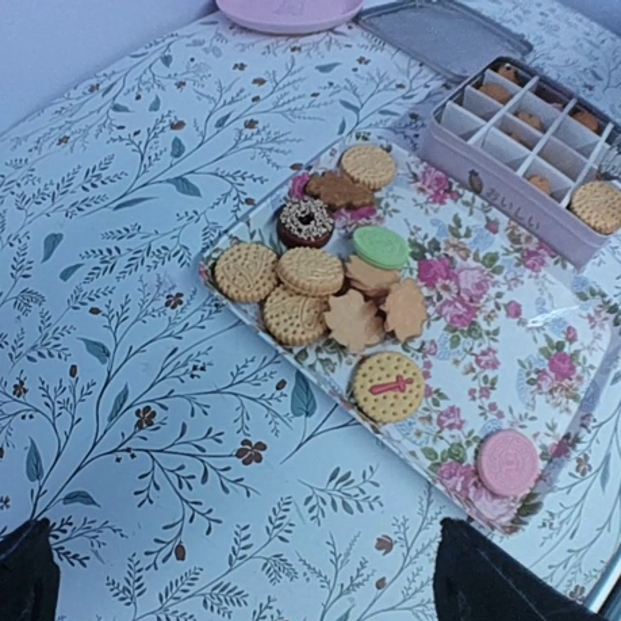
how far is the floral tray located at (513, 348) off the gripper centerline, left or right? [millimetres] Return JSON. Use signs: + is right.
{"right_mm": 194}
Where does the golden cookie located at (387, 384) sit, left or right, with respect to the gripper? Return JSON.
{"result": "right"}
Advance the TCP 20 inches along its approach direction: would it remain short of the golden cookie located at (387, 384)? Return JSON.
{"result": false}
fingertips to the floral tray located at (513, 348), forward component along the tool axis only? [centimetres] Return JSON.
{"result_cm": 19.6}
